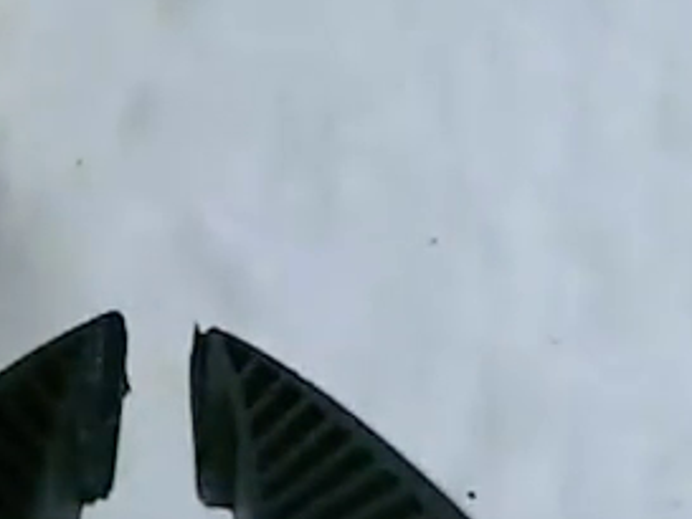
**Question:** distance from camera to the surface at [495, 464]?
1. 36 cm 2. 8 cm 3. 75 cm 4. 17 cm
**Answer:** 4

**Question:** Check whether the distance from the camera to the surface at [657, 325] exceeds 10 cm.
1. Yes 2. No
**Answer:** 1

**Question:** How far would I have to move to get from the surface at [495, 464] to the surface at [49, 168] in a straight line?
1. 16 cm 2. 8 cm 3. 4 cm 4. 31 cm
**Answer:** 2

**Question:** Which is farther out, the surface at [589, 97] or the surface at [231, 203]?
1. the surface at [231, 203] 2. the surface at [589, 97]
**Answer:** 2

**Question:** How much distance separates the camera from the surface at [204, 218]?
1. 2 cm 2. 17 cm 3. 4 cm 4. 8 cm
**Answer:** 2

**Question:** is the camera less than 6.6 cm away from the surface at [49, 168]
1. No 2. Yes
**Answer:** 1

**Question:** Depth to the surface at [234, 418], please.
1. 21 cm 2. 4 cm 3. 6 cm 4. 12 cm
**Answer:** 4

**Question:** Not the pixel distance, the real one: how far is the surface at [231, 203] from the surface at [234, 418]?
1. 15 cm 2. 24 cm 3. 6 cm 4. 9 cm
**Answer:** 3

